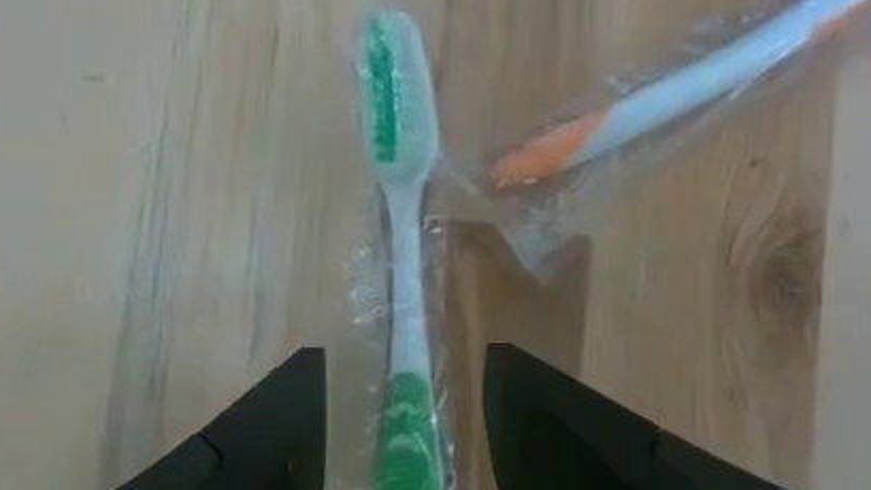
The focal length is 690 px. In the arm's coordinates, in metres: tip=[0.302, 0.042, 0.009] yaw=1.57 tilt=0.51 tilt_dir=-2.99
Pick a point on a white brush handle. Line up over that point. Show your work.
White brush handle: pixel (403, 199)
Going straight down, the gripper lands at: (413, 369)
Offset right in the image ≈ -0.001 m
Offset up in the image ≈ 0.032 m
Image right, in the arm's axes = (cos(yaw), sin(yaw)) = (cos(1.57), sin(1.57)) = (0.001, 1.000)
Image up, in the arm's axes = (-sin(yaw), cos(yaw)) = (-1.000, 0.001)
Move = offset right × image right + offset up × image up = -0.001 × (0.001, 1.000) + 0.032 × (-1.000, 0.001) = (-0.032, -0.001) m
New position = tip + move = (0.302, 0.042) + (-0.032, -0.001) = (0.270, 0.041) m
Distance to move = √((-0.032)² + (-0.001)²) = 0.032 m
Lined up already (within 0.02 m)? 0.032 ≥ 0.02, so no
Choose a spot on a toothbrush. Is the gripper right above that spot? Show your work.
Toothbrush: pixel (395, 67)
Going straight down, the gripper lands at: (413, 369)
Offset right in the image ≈ -0.003 m
Offset up in the image ≈ 0.058 m
Image right, in the arm's axes = (cos(yaw), sin(yaw)) = (cos(1.57), sin(1.57)) = (0.001, 1.000)
Image up, in the arm's axes = (-sin(yaw), cos(yaw)) = (-1.000, 0.001)
Move = offset right × image right + offset up × image up = -0.003 × (0.001, 1.000) + 0.058 × (-1.000, 0.001) = (-0.058, -0.003) m
New position = tip + move = (0.302, 0.042) + (-0.058, -0.003) = (0.244, 0.039) m
Distance to move = √((-0.058)² + (-0.003)²) = 0.058 m
Lined up (within 0.02 m)? 0.058 ≥ 0.02, so no
